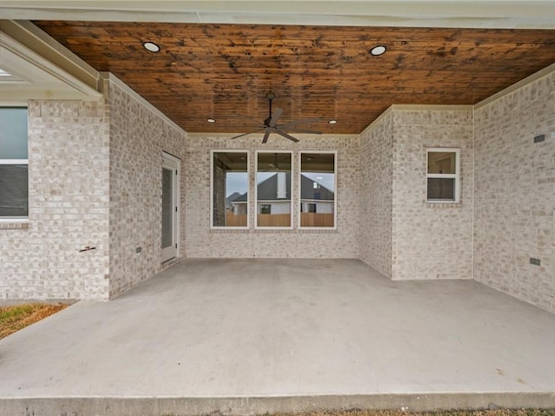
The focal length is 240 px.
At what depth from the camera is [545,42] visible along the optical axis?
274 centimetres

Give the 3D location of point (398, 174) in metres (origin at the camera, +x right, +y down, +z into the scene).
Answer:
(2.32, -0.64, 4.61)

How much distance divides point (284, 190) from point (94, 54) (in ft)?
14.9

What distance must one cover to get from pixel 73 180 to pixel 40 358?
2427mm

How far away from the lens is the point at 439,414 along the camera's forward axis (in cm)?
176

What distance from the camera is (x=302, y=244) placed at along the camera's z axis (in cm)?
649

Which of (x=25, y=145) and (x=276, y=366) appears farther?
(x=25, y=145)

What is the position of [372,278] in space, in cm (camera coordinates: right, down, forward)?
(183, 136, 463)

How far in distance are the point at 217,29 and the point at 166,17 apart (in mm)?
681

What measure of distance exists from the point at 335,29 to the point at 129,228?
13.4 ft

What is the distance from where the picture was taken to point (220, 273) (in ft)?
16.4

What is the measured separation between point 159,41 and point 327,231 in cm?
520

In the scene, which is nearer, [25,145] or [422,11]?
[422,11]

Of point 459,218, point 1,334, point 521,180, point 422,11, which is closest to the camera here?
point 422,11

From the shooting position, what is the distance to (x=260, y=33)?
8.81ft

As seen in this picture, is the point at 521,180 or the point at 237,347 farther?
the point at 521,180

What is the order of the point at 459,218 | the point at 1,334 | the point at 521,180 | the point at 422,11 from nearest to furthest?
the point at 422,11
the point at 1,334
the point at 521,180
the point at 459,218

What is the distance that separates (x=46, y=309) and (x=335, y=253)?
5594 millimetres

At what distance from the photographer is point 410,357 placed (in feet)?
7.09

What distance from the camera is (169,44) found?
115 inches

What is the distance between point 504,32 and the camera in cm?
258

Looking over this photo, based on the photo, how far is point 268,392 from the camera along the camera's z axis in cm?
180

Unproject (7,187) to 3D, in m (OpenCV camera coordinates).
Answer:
(-4.05, -0.31, 3.77)
